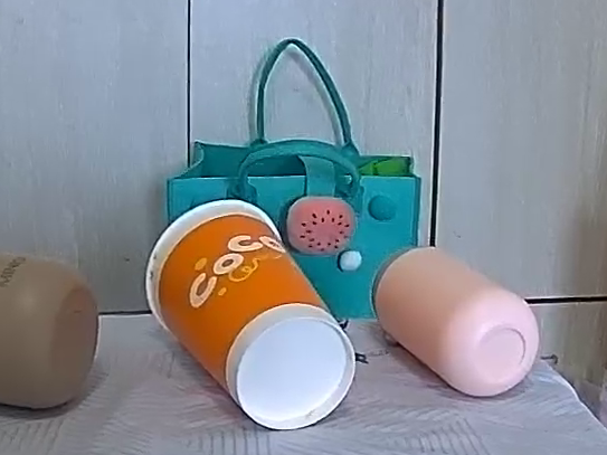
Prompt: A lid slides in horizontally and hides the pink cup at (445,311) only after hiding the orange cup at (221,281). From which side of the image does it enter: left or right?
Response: left

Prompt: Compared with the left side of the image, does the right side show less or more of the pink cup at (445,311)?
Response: more

